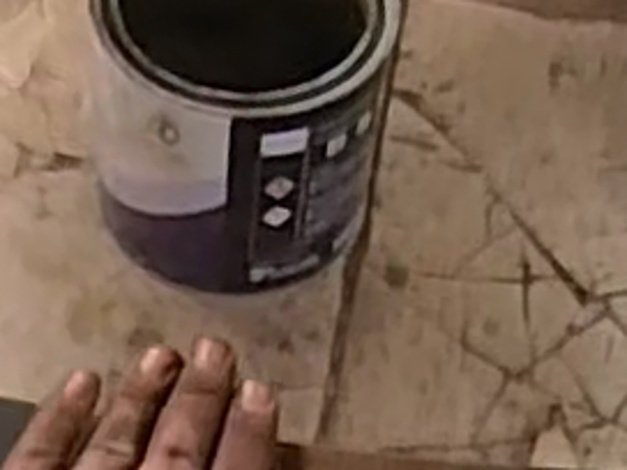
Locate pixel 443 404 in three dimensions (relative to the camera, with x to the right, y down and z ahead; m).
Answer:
(0.065, 0.085, 0.780)

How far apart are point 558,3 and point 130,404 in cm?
52.8

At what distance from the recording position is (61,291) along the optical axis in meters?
0.804

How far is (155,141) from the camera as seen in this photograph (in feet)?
2.355

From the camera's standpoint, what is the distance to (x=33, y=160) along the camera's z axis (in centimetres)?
84.1

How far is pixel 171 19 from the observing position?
0.826 meters

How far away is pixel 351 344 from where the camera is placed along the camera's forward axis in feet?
2.608

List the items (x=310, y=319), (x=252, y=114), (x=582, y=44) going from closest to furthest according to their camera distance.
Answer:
(x=252, y=114) → (x=310, y=319) → (x=582, y=44)

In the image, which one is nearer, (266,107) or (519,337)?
(266,107)

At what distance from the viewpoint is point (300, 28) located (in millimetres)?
836

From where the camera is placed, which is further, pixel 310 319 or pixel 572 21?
pixel 572 21

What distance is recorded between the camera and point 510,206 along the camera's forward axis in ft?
2.782

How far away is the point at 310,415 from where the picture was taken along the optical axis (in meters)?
0.764

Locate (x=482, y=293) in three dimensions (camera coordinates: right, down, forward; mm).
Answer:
(89, 31, 818)

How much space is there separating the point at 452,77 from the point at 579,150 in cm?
8.4

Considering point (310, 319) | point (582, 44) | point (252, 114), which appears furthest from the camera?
point (582, 44)

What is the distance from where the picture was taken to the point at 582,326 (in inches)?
31.96

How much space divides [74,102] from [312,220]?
6.98 inches

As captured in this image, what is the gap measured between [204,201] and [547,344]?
0.202 m

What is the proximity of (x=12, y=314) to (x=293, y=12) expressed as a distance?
220 mm

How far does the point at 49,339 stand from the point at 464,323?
0.215 meters

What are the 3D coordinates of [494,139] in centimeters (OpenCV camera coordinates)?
(10.1, -5.3, 86.9)
